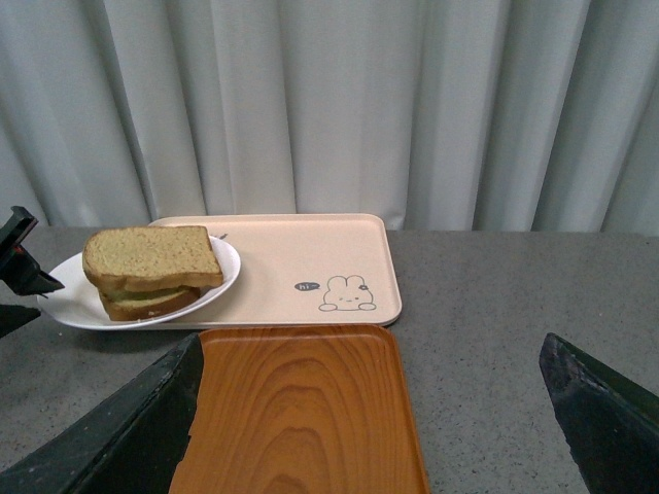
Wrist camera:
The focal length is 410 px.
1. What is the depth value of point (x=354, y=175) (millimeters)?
Around 630 millimeters
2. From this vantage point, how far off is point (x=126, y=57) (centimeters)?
Around 52 centimeters
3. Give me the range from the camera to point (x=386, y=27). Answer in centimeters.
Around 52 centimeters
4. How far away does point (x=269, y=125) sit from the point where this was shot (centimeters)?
Around 58 centimeters
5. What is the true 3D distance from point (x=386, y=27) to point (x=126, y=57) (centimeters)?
Around 34 centimeters
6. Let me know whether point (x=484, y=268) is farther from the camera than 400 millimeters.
Yes
